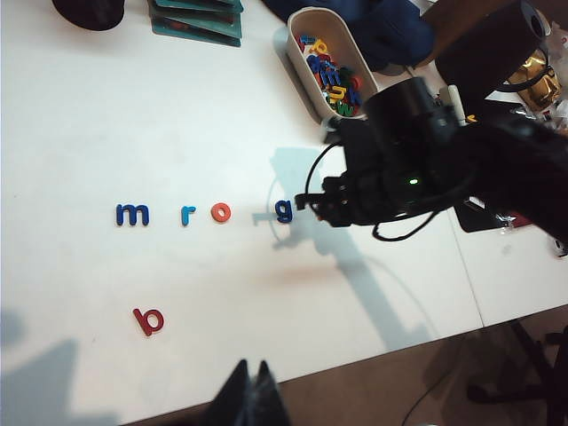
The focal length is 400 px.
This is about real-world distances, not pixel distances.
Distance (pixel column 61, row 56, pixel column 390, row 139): 40.2cm
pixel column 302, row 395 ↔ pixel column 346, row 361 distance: 83.9cm
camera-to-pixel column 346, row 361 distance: 52.3cm
